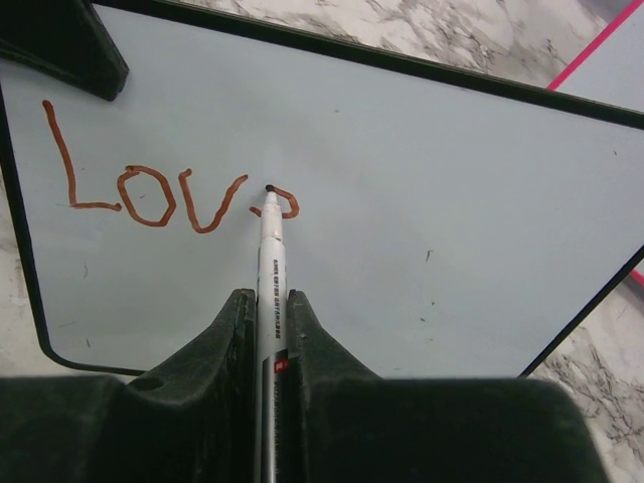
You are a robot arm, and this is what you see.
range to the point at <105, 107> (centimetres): 15.6
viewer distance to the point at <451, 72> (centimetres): 15.9
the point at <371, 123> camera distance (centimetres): 16.9
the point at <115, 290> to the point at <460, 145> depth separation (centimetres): 3.7
